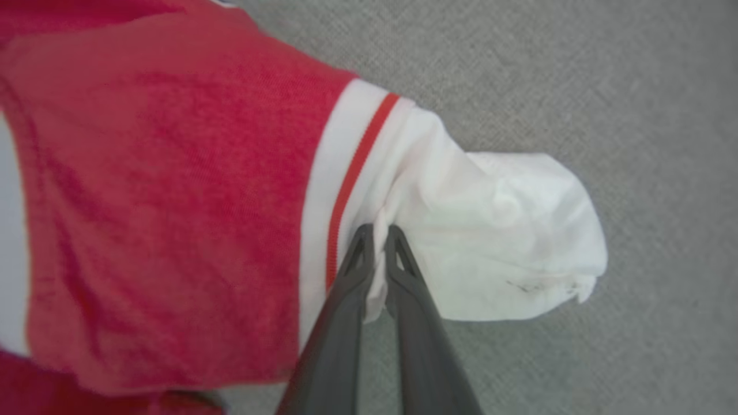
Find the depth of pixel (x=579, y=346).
10.1 centimetres

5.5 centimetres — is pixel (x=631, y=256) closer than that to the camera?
no

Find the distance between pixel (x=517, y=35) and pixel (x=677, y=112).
6.7 centimetres

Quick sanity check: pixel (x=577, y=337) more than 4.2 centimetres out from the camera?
yes

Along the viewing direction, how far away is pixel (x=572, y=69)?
9.3 centimetres

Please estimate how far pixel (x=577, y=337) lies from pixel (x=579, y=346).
0.4 centimetres

